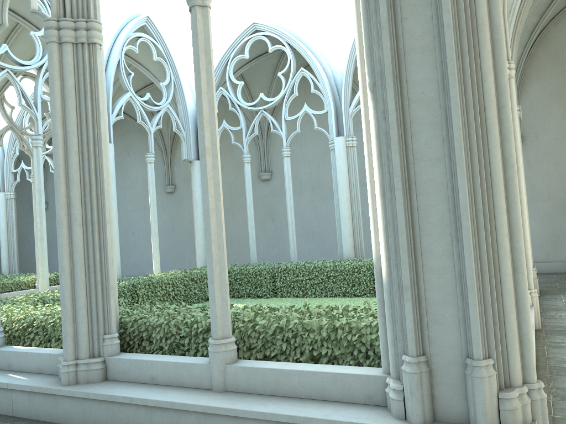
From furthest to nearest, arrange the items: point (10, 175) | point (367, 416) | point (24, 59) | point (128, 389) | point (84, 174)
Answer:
point (10, 175)
point (24, 59)
point (84, 174)
point (128, 389)
point (367, 416)

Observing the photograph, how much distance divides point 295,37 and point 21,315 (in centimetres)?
1021

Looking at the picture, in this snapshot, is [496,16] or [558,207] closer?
[496,16]

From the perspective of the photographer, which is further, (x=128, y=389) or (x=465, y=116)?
(x=128, y=389)

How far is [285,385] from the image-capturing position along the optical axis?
4.01 metres

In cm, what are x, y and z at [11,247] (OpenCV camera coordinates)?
(-1039, 137, 1879)

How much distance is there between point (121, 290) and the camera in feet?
33.4

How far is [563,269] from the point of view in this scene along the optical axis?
46.3ft

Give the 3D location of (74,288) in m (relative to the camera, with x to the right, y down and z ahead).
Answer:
(-2.11, 0.77, 4.95)

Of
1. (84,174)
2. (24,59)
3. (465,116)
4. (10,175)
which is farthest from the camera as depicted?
(10,175)

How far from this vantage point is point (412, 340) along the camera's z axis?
3300 millimetres

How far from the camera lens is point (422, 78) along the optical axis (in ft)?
11.0

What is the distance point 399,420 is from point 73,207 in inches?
144

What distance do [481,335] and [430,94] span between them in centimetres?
163

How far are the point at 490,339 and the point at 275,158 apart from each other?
1563 cm

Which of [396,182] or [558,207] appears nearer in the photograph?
[396,182]

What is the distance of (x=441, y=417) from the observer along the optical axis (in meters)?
3.29

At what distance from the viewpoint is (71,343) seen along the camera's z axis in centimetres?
488

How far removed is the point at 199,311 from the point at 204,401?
1.73 metres

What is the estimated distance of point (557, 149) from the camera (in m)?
14.2

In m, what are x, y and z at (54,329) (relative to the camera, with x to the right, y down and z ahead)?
(-2.84, 1.47, 6.11)

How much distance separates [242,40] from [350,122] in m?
4.23

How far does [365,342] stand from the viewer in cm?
411
